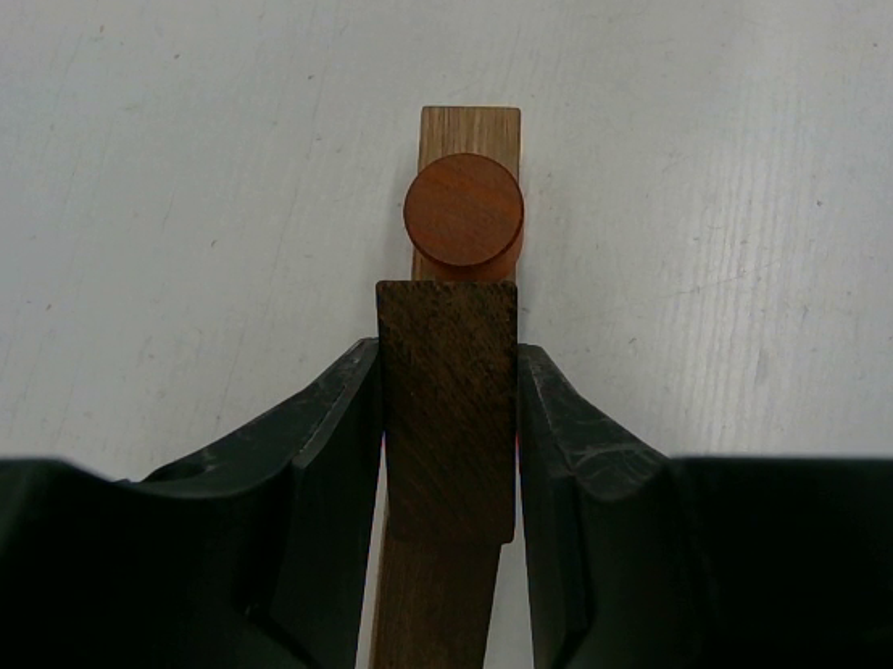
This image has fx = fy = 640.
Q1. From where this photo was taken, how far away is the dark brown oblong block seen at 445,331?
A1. ~13.7 centimeters

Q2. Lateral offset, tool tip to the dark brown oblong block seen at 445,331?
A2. 0.1 centimeters left

